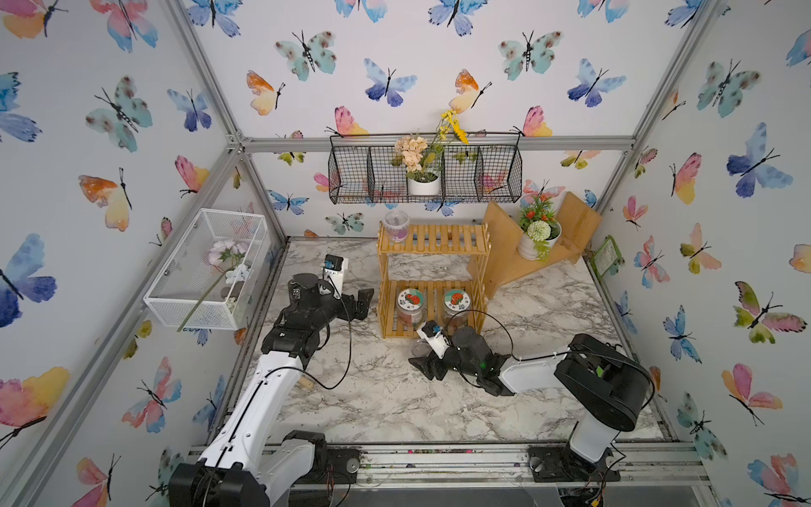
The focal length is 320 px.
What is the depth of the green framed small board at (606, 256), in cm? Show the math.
Edges: (594, 268), (617, 244)
Actual span: about 12.0 cm
Span in pixels = sqrt((617 - 594)^2 + (268 - 244)^2) = 33 px
Depth = focal length * actual span / span in pixels = 320 * 12.0 / 33 = 116.4 cm
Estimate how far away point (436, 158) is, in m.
0.91
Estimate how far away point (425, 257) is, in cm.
118.0
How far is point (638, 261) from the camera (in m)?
0.98
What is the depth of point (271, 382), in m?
0.49
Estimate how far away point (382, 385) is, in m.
0.88
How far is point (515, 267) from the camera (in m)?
1.05
